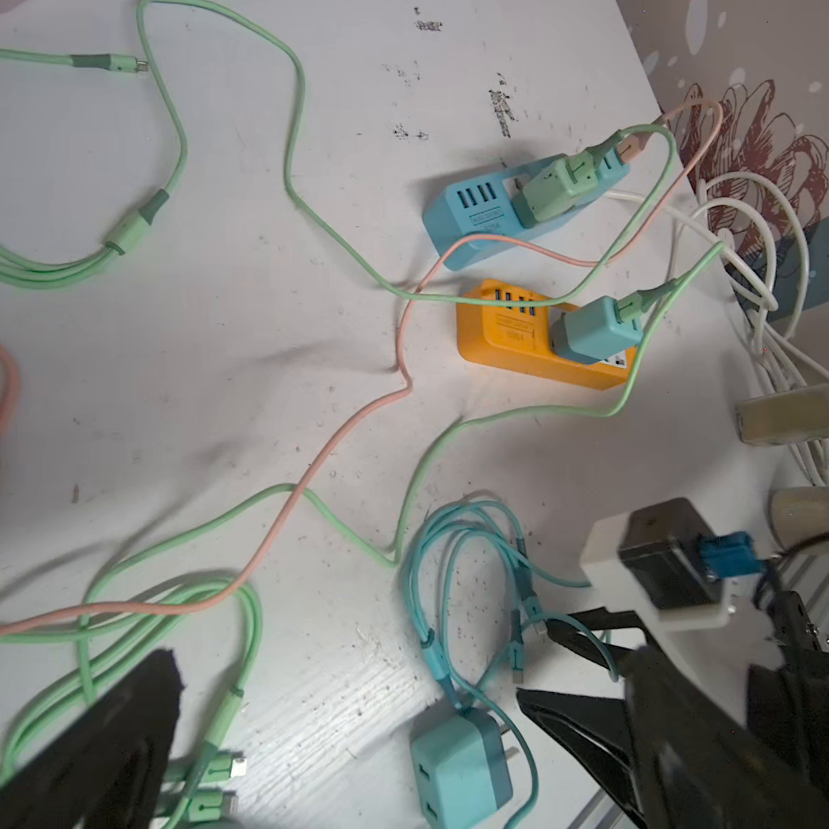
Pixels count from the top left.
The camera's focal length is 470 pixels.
(1) What's the forward offset of the teal cube adapter @ (459, 764) from the fingertips along the tool axis?
Solution: It's 3.0 in.
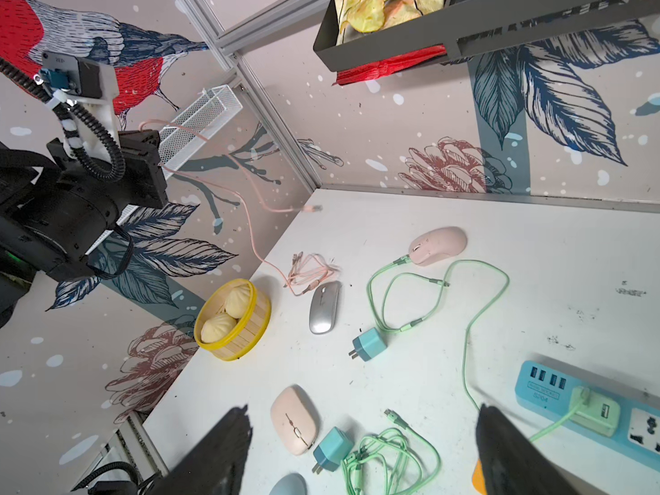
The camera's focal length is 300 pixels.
(2) What's the forward offset of the blue power strip from the fingertips along the tool axis?
Solution: It's 5.4 in.
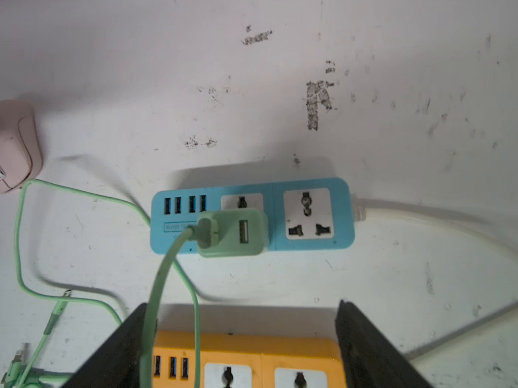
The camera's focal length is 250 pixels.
(3) What's the forward offset of the green plug @ (229, 232) from the fingertips along the tool axis?
Solution: It's 2.1 in.
